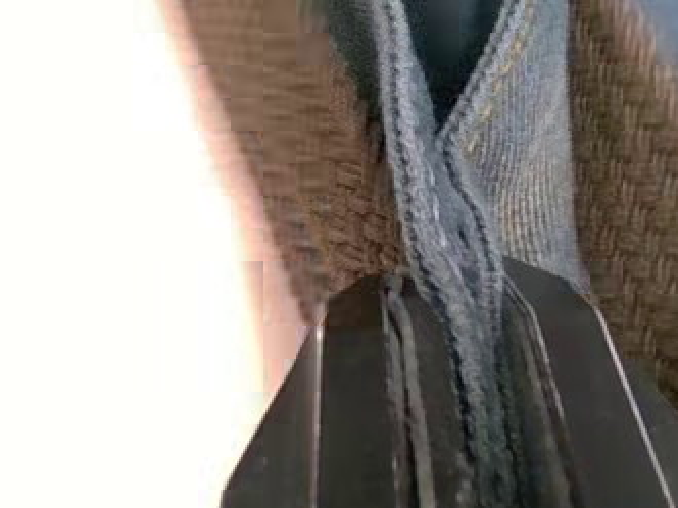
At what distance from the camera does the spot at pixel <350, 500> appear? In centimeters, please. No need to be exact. 6 cm
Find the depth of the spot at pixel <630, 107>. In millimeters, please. 152 mm
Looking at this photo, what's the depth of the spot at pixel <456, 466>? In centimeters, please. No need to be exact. 6 cm
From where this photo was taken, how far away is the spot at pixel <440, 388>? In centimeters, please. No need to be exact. 7 cm
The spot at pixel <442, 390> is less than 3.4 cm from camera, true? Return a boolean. false
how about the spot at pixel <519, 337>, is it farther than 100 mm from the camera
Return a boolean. false
